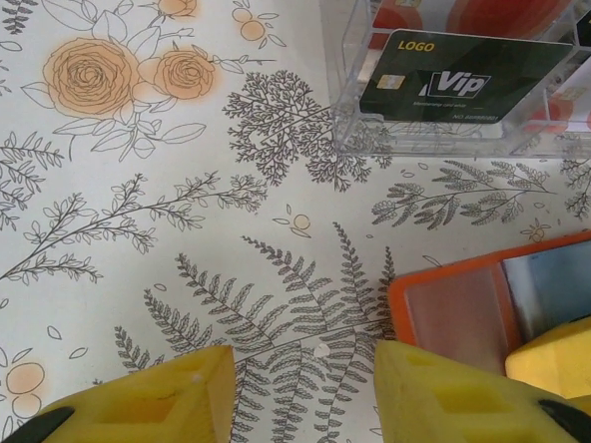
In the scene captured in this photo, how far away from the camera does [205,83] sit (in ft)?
0.613

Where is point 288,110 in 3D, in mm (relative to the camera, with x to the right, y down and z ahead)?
(-4, -55, 192)

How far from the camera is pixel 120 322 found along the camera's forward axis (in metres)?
0.158

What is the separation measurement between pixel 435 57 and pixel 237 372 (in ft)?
0.514

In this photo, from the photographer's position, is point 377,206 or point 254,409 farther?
point 377,206

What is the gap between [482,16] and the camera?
0.170 metres

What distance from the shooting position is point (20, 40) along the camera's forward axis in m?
0.174

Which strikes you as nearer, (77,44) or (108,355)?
(108,355)

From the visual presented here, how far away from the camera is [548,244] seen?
0.653 feet

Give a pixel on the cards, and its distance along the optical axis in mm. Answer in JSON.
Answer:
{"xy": [454, 74], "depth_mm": 173}

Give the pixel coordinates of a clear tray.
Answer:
(346, 110)

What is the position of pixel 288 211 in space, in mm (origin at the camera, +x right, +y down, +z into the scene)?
(-3, -5, 182)

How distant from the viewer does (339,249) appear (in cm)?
18.3

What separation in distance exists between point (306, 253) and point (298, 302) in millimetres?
22

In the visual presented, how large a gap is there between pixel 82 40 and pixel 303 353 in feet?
0.575

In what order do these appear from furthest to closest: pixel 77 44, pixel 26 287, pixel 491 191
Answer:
pixel 491 191, pixel 77 44, pixel 26 287

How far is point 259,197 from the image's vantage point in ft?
0.591

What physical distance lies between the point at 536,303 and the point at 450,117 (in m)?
0.103

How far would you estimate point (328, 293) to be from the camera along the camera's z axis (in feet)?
0.581
